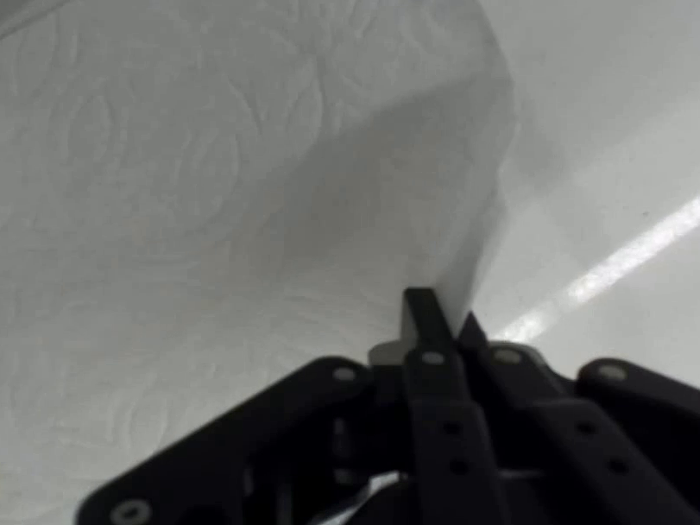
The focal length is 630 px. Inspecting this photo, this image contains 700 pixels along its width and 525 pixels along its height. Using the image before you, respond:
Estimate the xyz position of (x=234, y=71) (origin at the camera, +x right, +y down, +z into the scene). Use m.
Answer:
(-0.032, -0.053, 0.175)

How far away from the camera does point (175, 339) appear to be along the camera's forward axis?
7.28 inches

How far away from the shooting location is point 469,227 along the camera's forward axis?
7.67 inches

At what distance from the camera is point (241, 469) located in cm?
9.3

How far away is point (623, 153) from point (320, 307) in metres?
0.104

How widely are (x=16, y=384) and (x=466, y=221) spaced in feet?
0.464

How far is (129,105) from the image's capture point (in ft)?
0.563

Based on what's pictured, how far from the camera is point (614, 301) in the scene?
0.678 feet

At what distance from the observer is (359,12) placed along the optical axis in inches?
7.00

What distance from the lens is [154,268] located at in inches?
7.10

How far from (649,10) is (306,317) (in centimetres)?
13.6

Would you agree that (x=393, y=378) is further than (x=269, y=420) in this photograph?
Yes

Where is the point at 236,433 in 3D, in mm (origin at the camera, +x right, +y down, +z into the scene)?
(-18, 28, 101)

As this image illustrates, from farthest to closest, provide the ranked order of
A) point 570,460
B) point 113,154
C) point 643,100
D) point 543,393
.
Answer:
point 643,100, point 113,154, point 543,393, point 570,460

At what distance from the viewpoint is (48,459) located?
185mm

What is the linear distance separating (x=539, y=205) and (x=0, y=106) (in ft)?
0.514

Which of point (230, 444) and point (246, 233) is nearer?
point (230, 444)

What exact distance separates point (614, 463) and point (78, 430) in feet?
0.499

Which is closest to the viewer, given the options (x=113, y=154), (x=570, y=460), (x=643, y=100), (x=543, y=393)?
(x=570, y=460)

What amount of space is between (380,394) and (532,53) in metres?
0.118

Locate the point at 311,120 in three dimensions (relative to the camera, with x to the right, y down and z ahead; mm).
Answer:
(-11, -41, 181)

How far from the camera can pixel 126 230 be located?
17.7 centimetres
